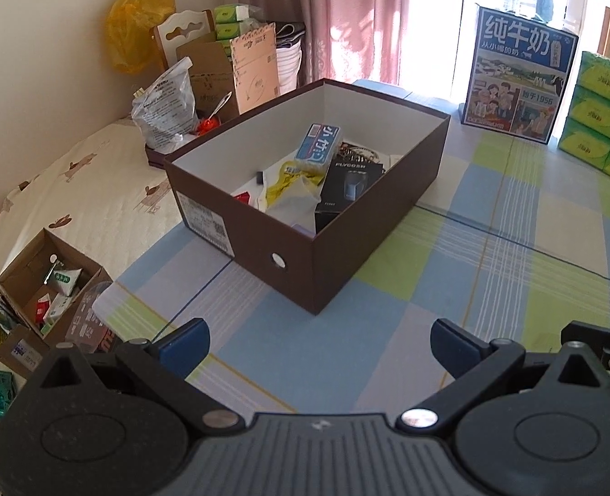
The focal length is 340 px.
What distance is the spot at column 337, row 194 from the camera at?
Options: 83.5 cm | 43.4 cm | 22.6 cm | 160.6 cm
43.4 cm
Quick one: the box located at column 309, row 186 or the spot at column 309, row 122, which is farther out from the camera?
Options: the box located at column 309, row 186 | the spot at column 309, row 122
the spot at column 309, row 122
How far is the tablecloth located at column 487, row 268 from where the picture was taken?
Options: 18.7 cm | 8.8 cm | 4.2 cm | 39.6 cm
39.6 cm
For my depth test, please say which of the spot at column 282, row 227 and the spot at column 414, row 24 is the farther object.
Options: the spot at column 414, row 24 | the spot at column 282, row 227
the spot at column 414, row 24
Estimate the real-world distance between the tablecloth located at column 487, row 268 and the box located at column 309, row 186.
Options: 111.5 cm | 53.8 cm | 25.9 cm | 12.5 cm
25.9 cm
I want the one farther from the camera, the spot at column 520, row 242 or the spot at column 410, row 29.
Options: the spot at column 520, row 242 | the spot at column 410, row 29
the spot at column 410, row 29
